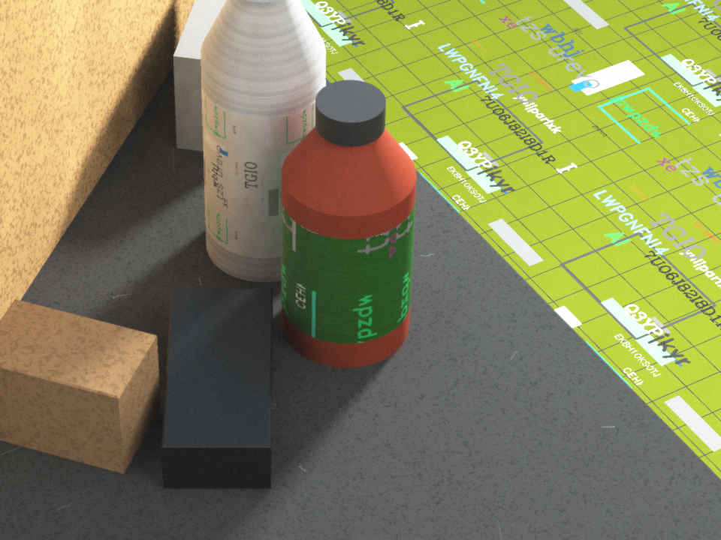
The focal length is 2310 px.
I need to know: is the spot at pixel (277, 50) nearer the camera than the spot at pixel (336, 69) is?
yes
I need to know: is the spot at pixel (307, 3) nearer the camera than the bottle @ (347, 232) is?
no
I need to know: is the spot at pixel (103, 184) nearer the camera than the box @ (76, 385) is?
no
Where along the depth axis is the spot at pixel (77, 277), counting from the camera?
108.4 cm
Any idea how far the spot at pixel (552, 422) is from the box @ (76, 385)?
21.2 cm
